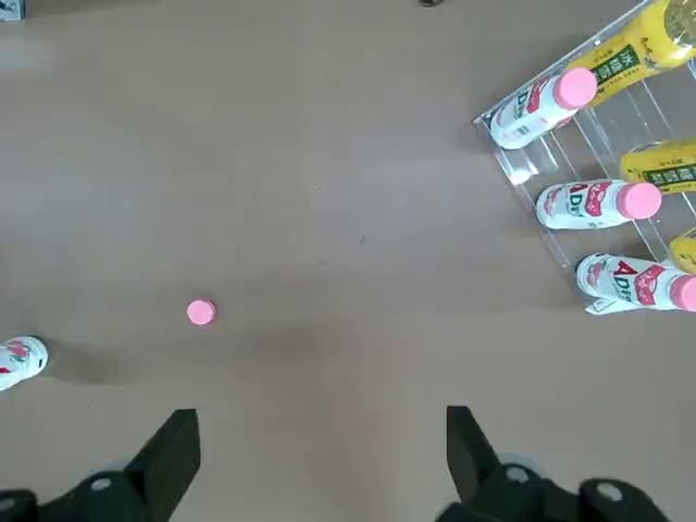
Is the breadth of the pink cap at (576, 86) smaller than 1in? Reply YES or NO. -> NO.
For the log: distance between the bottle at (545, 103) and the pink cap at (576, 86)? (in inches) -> 1.4in.
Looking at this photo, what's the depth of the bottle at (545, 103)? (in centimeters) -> 46.1cm.
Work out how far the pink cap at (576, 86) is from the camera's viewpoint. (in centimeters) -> 43.1cm.
